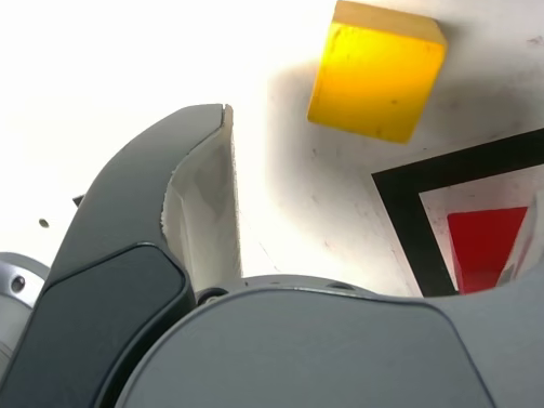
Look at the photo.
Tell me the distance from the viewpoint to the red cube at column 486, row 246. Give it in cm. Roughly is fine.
19 centimetres

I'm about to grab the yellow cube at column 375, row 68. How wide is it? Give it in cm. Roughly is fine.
4 centimetres

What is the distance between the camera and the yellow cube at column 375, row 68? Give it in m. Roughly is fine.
0.15 metres

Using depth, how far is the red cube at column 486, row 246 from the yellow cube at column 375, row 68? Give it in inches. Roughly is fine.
4 inches

